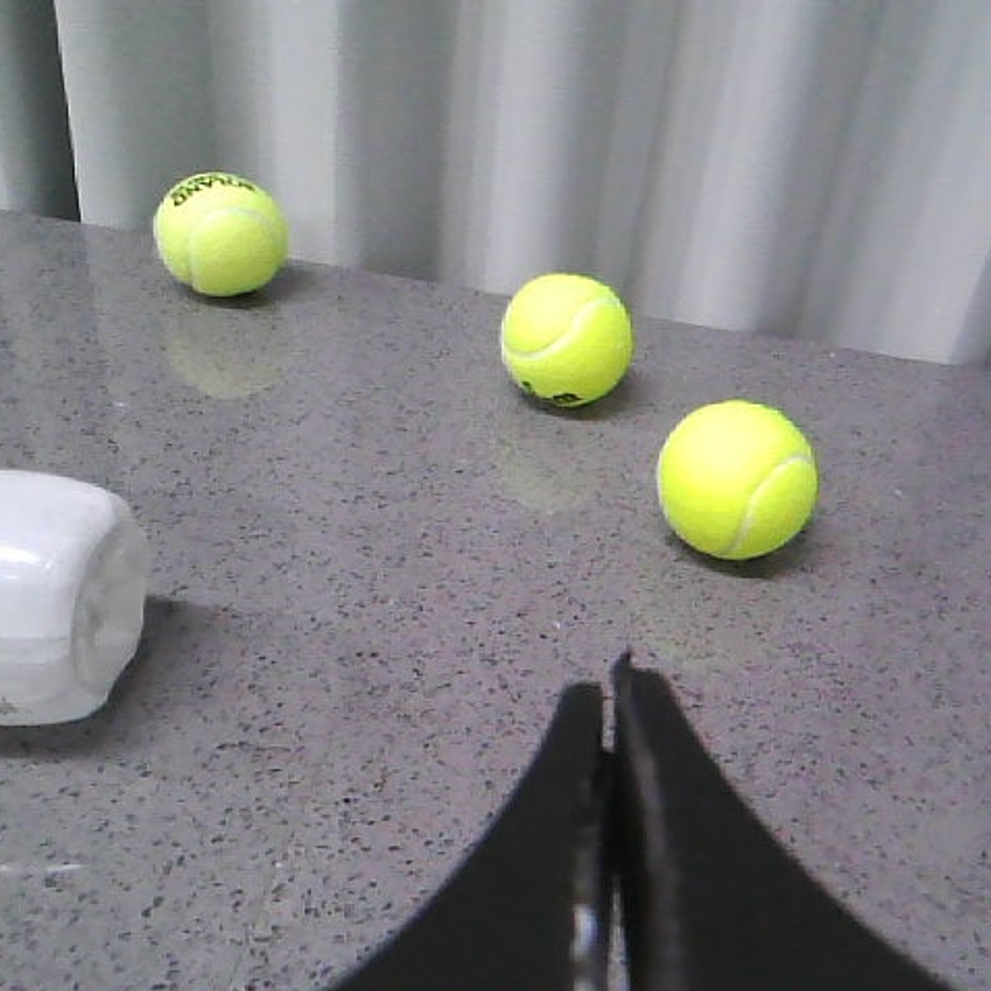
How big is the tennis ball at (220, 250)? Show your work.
Real size: about 6.5 cm
Edges: (220, 173), (220, 295)
Apparent size = 295 - 173 = 122 px
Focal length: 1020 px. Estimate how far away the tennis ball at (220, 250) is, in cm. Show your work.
Distance from the camera = focal length * real size / apparent size = 1020 * 6.5 / 122 = 54.3 cm
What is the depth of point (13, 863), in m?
0.28
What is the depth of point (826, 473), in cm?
51.0
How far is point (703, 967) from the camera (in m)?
0.06
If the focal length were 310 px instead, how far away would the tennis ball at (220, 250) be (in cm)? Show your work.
Distance from the camera = focal length * real size / apparent size = 310 * 6.5 / 122 = 16.5 cm
